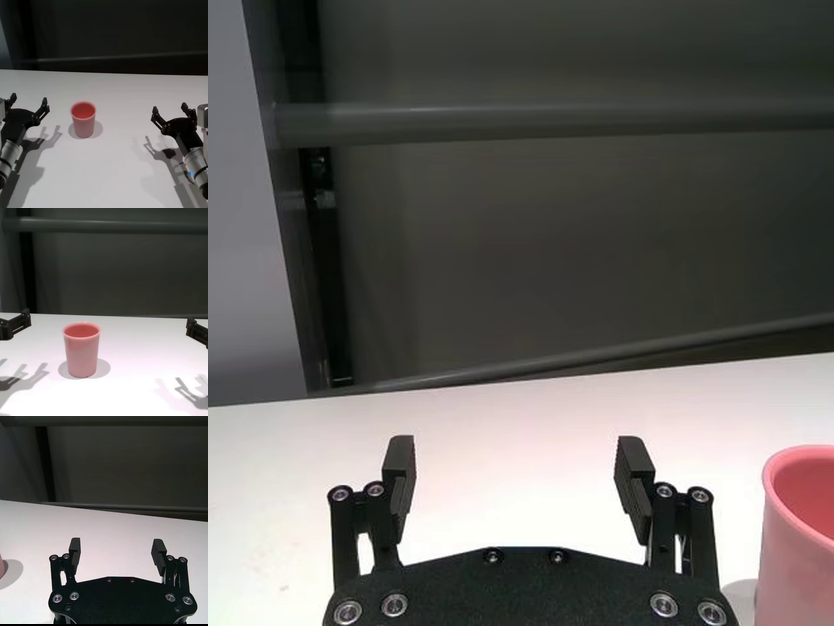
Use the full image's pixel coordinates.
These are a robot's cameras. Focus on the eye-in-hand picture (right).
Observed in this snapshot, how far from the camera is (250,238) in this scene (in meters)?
0.425

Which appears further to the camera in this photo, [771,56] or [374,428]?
[771,56]

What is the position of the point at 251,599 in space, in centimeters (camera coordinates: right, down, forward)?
(-13.4, 14.2, 24.4)

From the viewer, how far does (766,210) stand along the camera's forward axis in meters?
1.031

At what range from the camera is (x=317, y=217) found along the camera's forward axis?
803 millimetres

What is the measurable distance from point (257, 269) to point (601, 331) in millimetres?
688

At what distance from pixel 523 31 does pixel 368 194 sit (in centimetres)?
34.5

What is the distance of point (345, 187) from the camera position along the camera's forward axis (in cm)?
79.3

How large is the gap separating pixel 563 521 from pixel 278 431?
229 mm

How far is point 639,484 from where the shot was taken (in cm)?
15.6

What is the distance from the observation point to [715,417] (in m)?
0.408

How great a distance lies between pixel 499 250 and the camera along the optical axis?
87.8 cm

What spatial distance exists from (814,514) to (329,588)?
23.1cm

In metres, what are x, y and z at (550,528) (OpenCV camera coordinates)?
(0.017, 0.123, 0.293)

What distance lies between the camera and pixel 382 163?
0.780 m

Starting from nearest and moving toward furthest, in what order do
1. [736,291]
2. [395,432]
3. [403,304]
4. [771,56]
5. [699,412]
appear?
[395,432], [699,412], [403,304], [771,56], [736,291]

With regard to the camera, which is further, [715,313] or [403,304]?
[715,313]

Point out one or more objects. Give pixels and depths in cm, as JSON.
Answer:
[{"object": "short gap away", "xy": [519, 471], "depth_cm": 34.3}]
